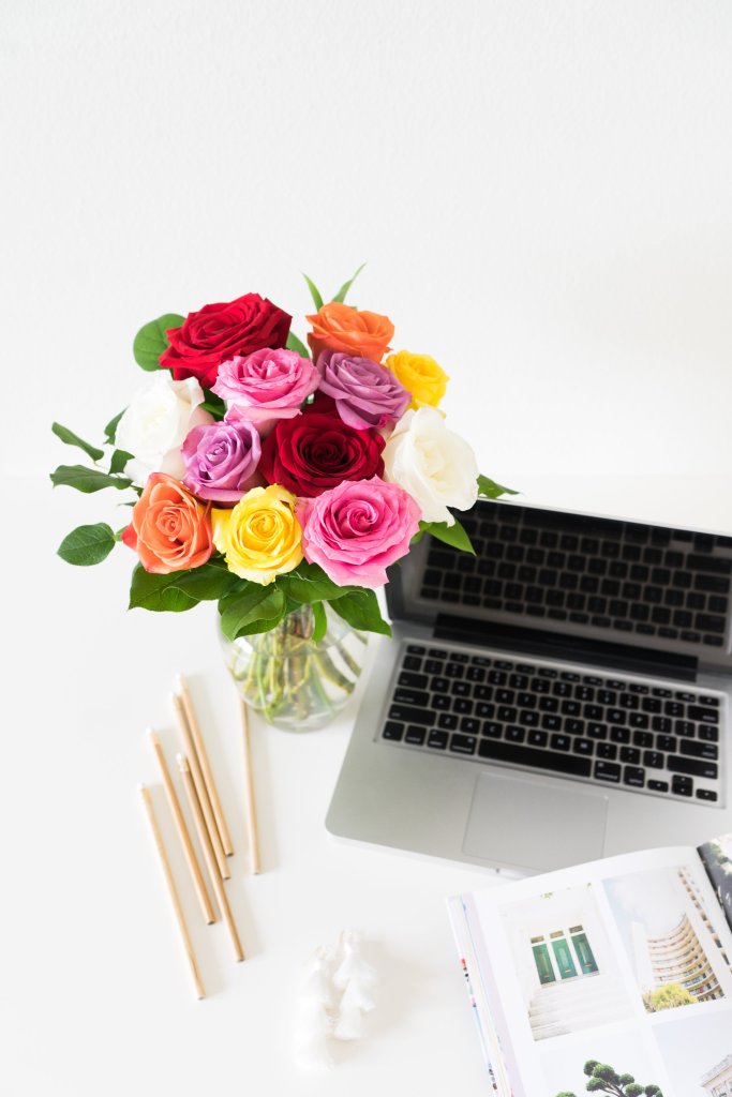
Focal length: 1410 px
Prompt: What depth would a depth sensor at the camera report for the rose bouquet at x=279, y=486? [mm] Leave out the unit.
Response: 919

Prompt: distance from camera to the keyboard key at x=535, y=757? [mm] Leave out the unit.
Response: 1156

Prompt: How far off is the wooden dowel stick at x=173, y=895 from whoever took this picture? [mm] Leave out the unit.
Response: 1087

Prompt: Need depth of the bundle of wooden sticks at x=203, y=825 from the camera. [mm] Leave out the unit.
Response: 1119

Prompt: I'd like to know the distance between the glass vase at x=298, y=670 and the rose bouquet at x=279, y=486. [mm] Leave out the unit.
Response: 266

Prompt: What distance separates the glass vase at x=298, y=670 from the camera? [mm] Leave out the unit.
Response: 1146

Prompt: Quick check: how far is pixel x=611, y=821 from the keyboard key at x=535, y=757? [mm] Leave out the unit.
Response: 80

